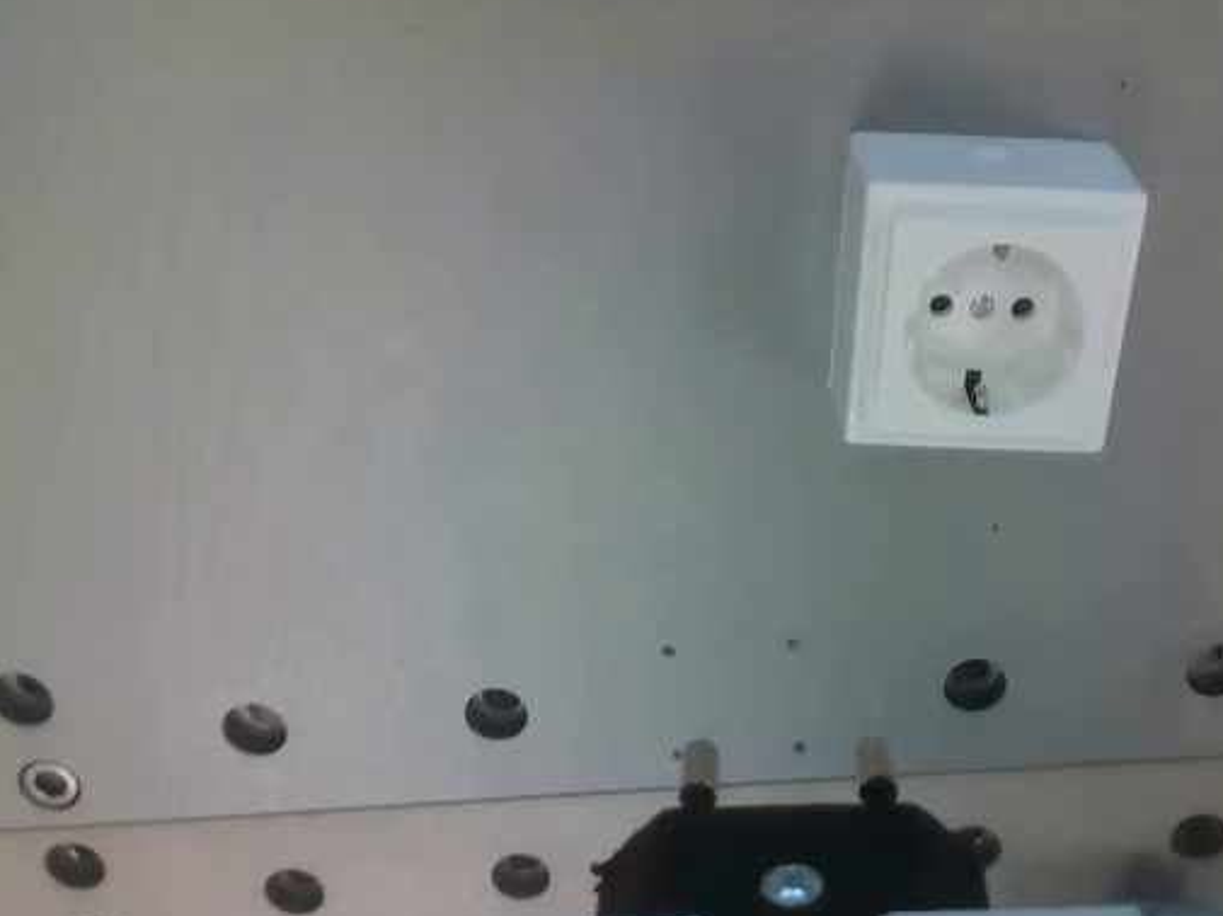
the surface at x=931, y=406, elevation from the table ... 5.2 centimetres
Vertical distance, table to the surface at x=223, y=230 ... 0.0 centimetres
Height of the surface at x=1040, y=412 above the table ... 5.3 centimetres
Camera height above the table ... 35.5 centimetres
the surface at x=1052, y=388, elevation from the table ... 5.2 centimetres
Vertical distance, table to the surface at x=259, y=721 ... 0.0 centimetres
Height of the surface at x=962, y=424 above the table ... 5.3 centimetres
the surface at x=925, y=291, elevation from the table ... 4.2 centimetres
